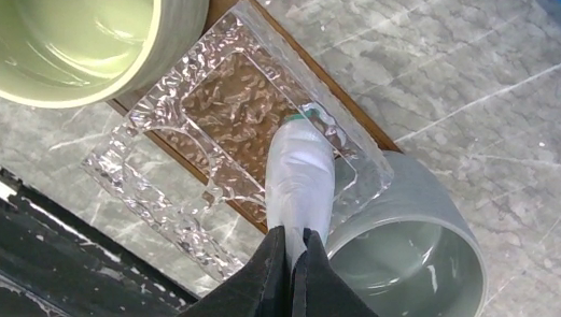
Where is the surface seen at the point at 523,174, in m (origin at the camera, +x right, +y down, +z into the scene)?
(0.175, 0.012, 0.324)

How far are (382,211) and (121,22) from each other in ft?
0.556

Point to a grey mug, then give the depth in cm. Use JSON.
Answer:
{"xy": [408, 258], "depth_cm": 29.7}

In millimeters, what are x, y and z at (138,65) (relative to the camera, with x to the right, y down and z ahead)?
(-53, -35, 182)

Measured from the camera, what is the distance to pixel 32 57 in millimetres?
225

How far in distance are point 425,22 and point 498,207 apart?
147 millimetres

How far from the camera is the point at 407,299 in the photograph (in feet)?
0.918

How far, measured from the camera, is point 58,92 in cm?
19.6

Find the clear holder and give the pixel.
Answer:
[214, 106]

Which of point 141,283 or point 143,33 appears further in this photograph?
point 141,283

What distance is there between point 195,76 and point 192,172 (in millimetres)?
42

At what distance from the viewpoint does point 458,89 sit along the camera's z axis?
0.997ft

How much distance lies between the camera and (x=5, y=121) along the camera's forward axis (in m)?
0.308

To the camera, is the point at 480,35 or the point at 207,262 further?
the point at 480,35

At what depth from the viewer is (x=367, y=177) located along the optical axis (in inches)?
8.07

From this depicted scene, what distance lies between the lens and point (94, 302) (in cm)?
35.2

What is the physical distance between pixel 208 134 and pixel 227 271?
0.225 feet

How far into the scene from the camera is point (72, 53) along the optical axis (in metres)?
0.256

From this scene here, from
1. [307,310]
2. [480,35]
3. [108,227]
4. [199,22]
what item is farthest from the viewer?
[108,227]
